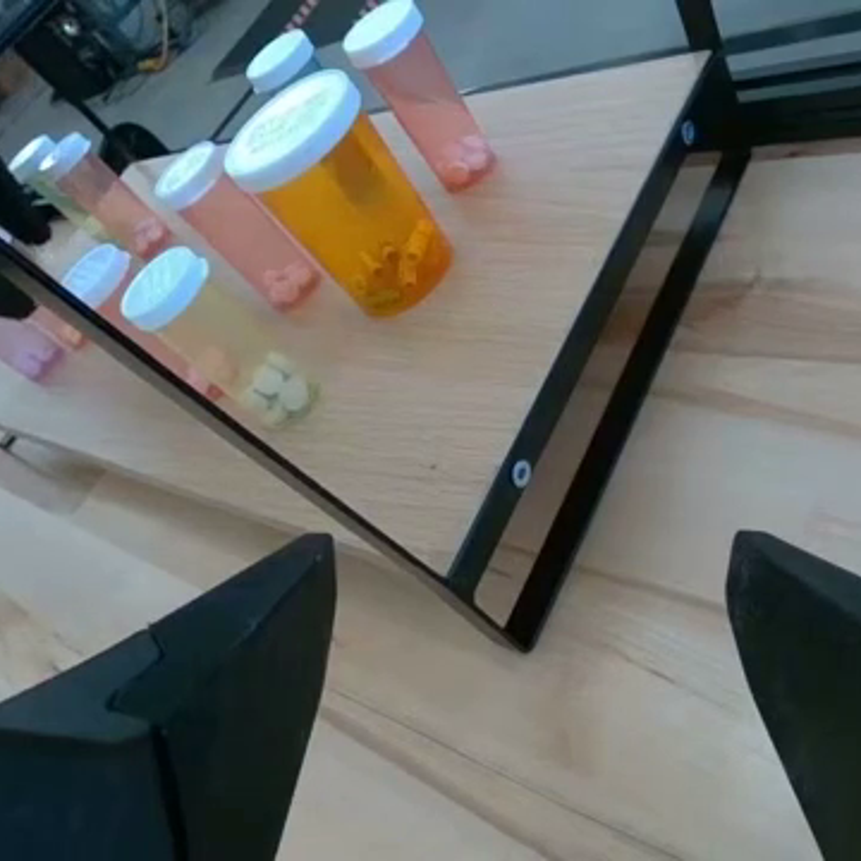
> Lateral offset, tool tip to the pink medicine bottle seen at column 202, row 194? Use a full sentence.
To be in line with the pink medicine bottle seen at column 202, row 194, the fingertips should slide 9 centimetres to the left.
> Break down the path from the hand to the cap seen at column 297, row 127 into its three gripper-frame parts. Use a full sentence.
The TCP reaches the cap seen at column 297, row 127 after a tool-frame translation of 5 centimetres to the left, 6 centimetres up and 12 centimetres forward.
> I'd like the distance from the camera to the pink medicine bottle seen at column 202, row 194. Use a full sentence.
In this image, the depth of the pink medicine bottle seen at column 202, row 194 is roughly 24 centimetres.
